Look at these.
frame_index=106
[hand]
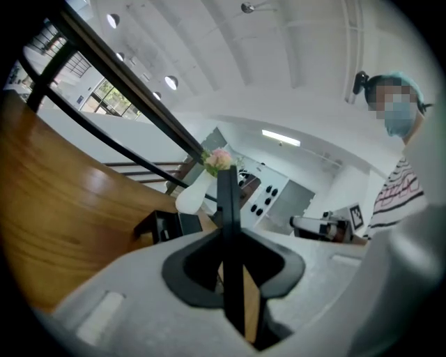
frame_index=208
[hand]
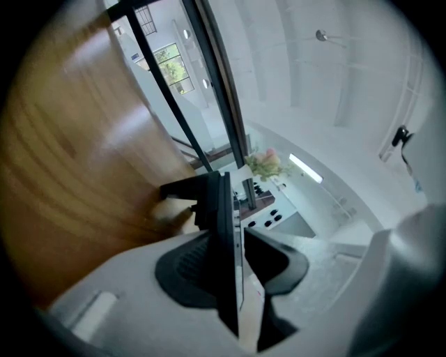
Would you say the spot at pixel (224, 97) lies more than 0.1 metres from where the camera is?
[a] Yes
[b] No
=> a
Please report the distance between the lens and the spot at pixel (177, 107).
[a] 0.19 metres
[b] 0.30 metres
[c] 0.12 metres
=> b
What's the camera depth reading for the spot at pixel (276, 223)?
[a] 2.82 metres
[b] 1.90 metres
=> a
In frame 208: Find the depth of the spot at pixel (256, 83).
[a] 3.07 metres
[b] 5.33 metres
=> a
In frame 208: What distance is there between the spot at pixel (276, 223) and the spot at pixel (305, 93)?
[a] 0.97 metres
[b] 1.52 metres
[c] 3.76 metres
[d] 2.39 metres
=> c
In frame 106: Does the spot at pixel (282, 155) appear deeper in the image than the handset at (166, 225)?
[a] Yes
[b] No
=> a
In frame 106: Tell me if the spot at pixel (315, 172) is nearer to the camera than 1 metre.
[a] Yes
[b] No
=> b
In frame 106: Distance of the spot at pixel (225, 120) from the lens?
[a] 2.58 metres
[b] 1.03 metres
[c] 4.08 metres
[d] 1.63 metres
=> a
